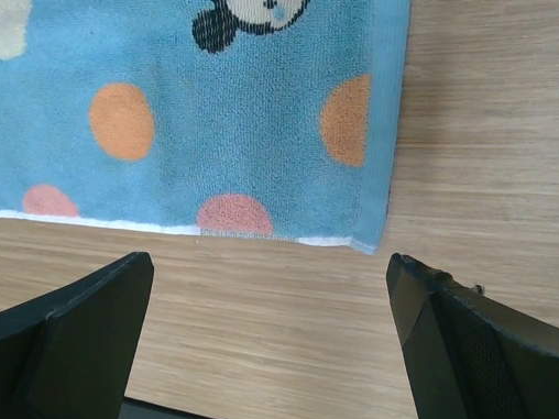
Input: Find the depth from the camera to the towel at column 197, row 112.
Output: 8.9 in
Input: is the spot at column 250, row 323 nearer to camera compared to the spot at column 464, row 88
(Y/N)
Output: N
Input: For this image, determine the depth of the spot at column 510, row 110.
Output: 7.1 in
